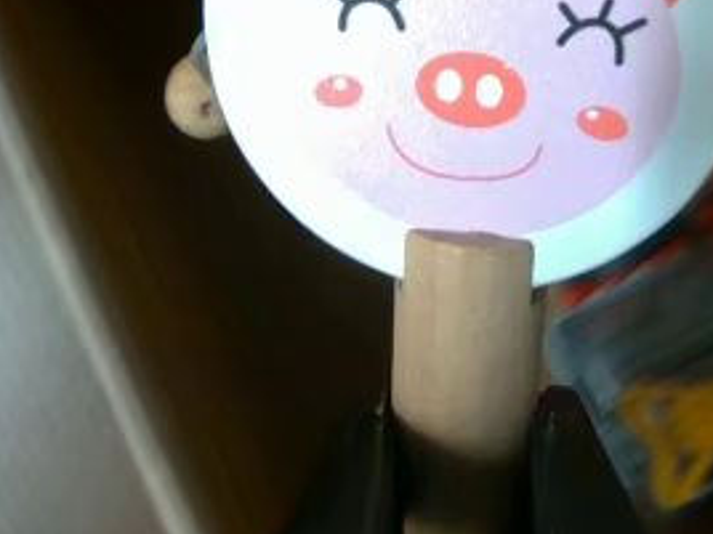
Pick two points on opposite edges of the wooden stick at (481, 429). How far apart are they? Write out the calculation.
Real size ~ 1.2 cm
Opposite edges: (403, 426), (525, 432)
Size in pixels = sqrt((525 - 403)**2 + (432 - 426)**2) = 122 px
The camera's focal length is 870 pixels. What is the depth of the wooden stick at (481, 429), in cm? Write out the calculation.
Depth = focal length * real size / size in pixels = 870 * 1.2 / 122 = 8.6 cm
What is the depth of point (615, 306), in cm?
18.5
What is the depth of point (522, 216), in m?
0.082
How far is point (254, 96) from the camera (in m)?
0.081
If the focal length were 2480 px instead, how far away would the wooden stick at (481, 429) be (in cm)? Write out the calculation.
Depth = focal length * real size / size in pixels = 2480 * 1.2 / 122 = 24.4 cm
